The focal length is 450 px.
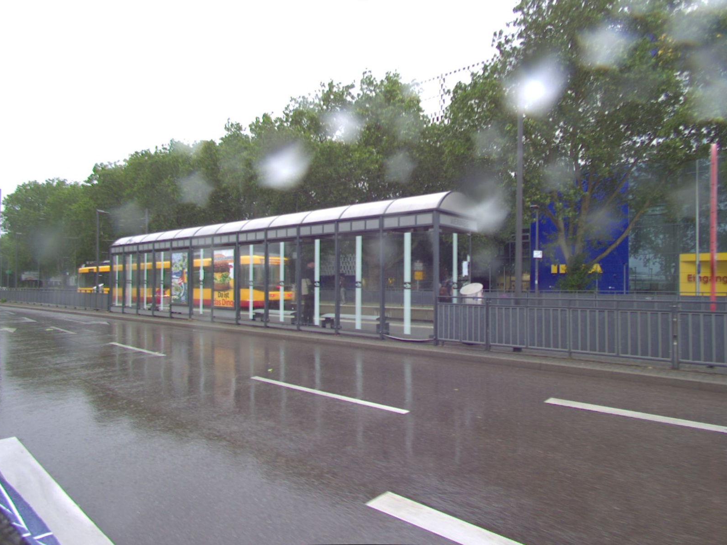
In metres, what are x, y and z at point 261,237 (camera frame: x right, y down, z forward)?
(-2.86, -0.95, 12.75)

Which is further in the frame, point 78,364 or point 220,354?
point 220,354

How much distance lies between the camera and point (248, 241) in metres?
13.1

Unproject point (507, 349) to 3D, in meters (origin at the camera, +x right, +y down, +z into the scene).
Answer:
(2.58, 1.34, 8.09)

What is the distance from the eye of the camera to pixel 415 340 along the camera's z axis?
30.4 feet

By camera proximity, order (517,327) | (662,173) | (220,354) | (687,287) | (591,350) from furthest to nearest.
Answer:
(687,287) > (662,173) > (220,354) > (517,327) > (591,350)

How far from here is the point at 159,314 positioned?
54.4 ft

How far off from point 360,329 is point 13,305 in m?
28.9

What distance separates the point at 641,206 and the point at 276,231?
78.1 ft

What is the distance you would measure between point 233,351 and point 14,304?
25616mm

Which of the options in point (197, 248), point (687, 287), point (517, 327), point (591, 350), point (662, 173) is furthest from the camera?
point (687, 287)

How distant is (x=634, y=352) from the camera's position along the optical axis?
6.68 metres

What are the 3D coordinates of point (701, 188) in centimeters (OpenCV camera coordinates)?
(2210, -532, 2951)

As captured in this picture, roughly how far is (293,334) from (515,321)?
5519 millimetres

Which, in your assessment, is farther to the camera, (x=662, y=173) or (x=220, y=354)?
(x=662, y=173)

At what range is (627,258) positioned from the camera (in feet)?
165

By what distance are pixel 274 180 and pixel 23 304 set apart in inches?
728

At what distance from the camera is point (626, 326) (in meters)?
6.79

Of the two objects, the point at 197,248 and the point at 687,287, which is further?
the point at 687,287

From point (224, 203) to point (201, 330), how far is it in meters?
38.9

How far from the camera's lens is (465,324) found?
851 cm

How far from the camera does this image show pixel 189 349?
15.2 meters

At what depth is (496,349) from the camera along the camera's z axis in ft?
27.3
